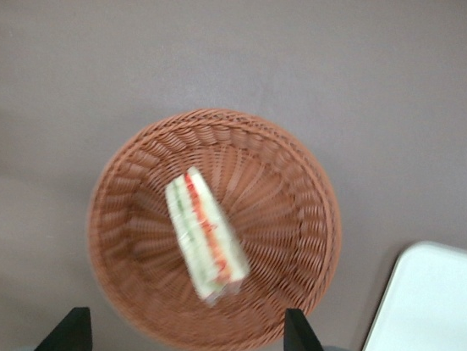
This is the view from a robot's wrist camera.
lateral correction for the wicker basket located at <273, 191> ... Right.
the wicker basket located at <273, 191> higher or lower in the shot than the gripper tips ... Higher.
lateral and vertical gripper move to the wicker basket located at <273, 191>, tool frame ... Right: 3.4 inches; up: 1.2 inches.
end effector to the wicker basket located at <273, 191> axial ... 10.0 inches.
